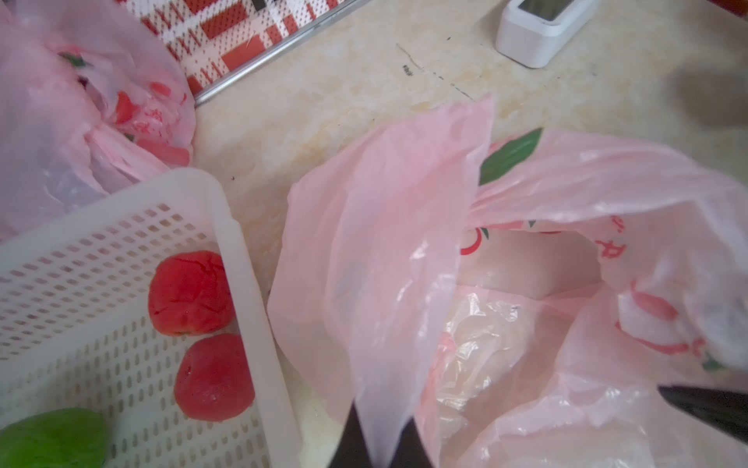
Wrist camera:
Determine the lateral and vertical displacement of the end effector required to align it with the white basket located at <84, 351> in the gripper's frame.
292 mm left; 130 mm down
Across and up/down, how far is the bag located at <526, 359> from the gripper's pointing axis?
127 mm right; 103 mm down
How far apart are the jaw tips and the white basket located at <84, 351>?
341 mm
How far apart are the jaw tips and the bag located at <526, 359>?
186 mm
